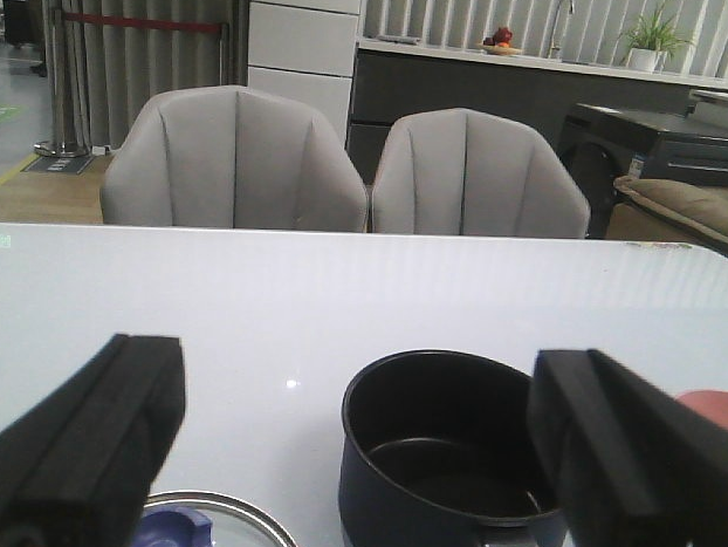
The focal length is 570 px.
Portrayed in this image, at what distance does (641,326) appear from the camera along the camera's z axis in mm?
753

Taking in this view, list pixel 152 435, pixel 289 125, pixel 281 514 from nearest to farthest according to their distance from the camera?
pixel 152 435 → pixel 281 514 → pixel 289 125

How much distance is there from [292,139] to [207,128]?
6.37 inches

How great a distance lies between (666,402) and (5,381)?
56.2 centimetres

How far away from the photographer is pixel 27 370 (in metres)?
0.53

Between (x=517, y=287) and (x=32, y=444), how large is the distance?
2.585 feet

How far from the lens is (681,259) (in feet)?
3.29

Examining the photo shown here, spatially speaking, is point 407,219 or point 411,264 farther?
point 407,219

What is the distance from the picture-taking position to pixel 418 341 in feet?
2.15

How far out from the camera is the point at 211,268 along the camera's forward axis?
29.98 inches

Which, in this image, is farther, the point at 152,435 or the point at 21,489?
the point at 152,435

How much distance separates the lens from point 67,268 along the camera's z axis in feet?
2.34

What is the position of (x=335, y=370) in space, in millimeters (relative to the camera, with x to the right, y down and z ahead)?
(-29, 97, 581)

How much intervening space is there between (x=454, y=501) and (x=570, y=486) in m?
0.37

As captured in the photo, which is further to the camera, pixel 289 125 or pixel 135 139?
pixel 289 125

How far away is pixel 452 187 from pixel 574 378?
3.900 ft

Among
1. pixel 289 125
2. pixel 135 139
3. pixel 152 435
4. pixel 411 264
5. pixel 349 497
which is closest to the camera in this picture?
pixel 152 435

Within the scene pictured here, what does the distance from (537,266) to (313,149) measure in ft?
1.63

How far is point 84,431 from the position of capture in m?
0.08

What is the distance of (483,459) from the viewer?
46.4 centimetres

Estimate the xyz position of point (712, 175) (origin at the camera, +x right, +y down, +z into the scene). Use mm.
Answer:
(1187, -336, 1953)

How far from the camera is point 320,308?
69.8 cm

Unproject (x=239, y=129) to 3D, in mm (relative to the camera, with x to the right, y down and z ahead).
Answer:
(-248, -286, 1133)
